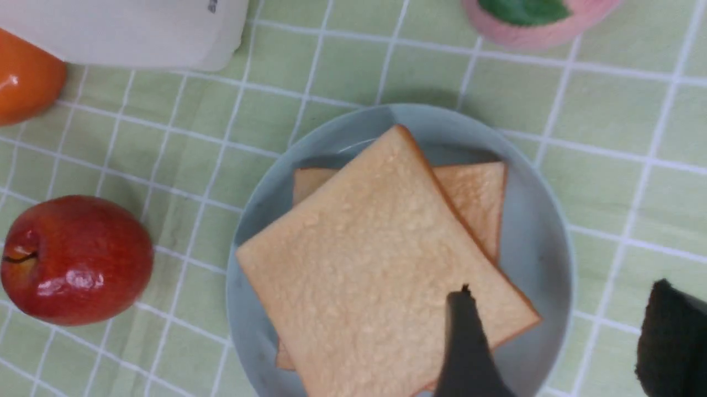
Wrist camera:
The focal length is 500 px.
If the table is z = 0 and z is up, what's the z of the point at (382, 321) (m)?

0.034

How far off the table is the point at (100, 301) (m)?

0.046

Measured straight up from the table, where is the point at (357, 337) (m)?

0.034

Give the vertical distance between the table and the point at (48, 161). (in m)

0.000

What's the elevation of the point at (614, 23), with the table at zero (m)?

0.000

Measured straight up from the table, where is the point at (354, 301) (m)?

0.034

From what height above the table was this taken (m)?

0.267

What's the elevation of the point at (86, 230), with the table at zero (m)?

0.059

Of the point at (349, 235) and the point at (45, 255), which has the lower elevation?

point at (349, 235)

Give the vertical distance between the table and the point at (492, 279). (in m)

0.035

